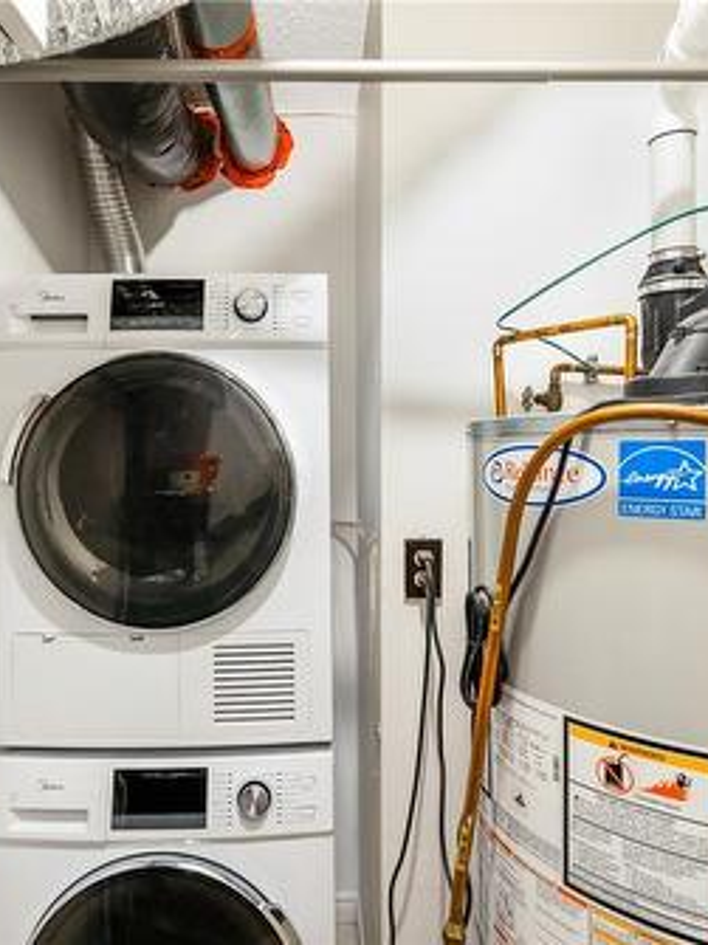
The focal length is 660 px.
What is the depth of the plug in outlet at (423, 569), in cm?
149.2
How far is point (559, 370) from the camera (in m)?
1.17
